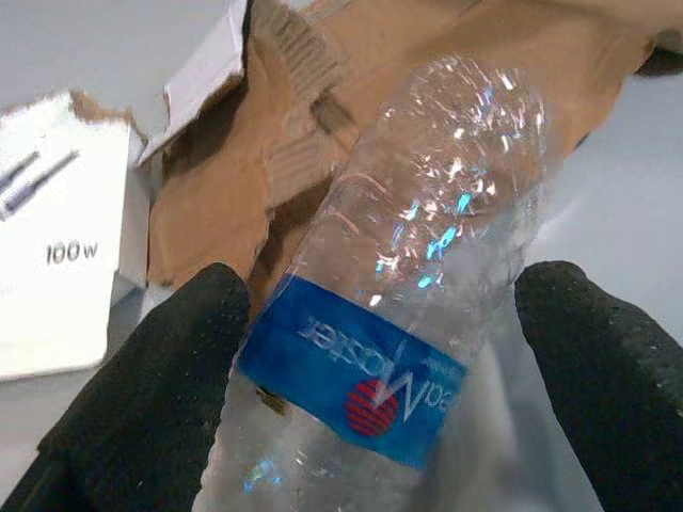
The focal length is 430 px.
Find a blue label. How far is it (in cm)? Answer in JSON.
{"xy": [382, 388], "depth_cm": 8.8}
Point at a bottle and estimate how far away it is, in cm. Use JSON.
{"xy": [359, 351], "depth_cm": 8.7}
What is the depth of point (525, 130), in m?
0.111
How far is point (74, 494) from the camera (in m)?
0.054
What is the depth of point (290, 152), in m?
0.141
